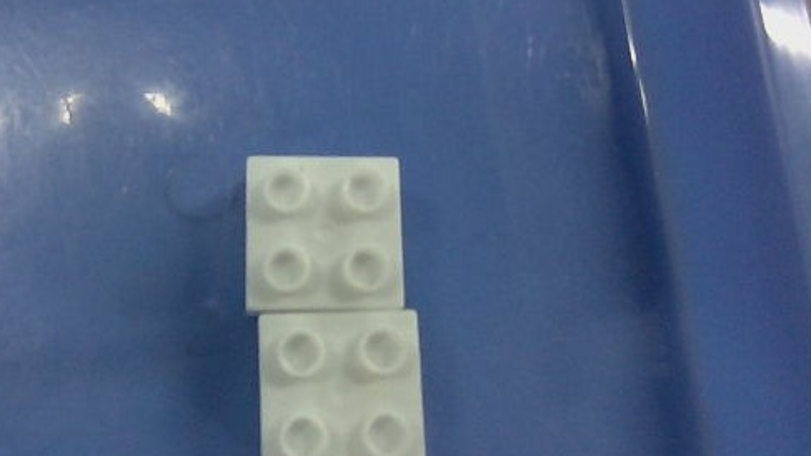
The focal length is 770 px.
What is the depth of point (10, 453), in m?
0.162
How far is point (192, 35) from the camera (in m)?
0.183
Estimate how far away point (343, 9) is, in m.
0.187
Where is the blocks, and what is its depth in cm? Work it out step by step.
Location: (333, 318)
Endpoints: (260, 398), (422, 393)
Apparent size = sqrt((422 - 260)**2 + (398 - 393)**2) = 162 px
Real size ~ 3.1 cm
Depth = focal length * real size / apparent size = 770 * 3.1 / 162 = 14.7 cm
